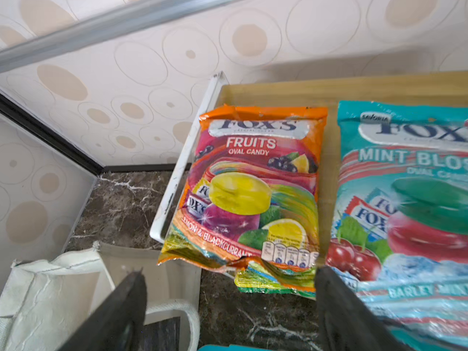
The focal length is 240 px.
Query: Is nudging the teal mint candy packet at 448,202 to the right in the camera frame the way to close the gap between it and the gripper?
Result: no
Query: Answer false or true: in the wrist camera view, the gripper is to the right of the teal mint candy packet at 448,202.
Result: false
